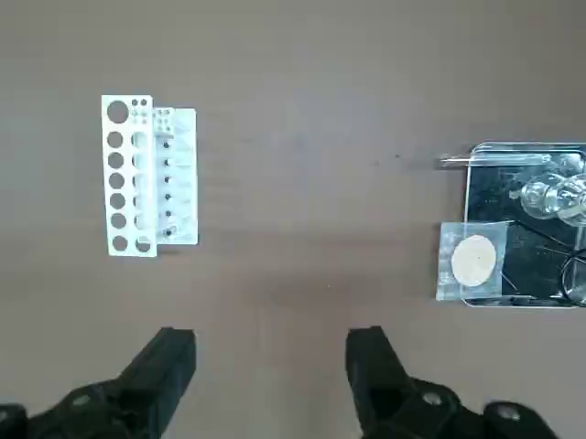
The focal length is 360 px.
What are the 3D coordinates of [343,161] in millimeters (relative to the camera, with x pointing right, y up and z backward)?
(77, 99, -566)

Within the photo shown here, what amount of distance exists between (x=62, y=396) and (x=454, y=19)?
925 millimetres

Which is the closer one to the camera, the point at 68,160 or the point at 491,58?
the point at 491,58

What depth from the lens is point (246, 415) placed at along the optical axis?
636 millimetres

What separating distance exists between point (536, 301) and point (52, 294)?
0.83m

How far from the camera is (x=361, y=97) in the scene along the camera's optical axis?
552 millimetres

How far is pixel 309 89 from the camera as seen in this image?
0.55 metres

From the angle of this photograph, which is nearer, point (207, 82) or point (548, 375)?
point (207, 82)

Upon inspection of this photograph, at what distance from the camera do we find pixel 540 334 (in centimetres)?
59.3

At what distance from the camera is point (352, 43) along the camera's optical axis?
541 millimetres

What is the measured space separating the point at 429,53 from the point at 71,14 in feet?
1.84

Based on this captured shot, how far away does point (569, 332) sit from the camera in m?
0.59

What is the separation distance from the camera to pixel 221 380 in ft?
2.06

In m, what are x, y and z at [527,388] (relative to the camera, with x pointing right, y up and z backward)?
(0.402, -0.286, -0.608)

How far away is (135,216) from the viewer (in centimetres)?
49.5

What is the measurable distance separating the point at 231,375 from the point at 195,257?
0.22 metres

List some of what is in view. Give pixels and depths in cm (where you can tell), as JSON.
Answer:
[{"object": "white test-tube rack", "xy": [147, 176], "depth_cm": 48.6}, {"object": "mesh square", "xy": [473, 261]}, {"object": "steel tray", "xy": [526, 296], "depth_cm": 58.4}, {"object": "glass burner", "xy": [554, 194]}]

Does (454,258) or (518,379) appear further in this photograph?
(518,379)
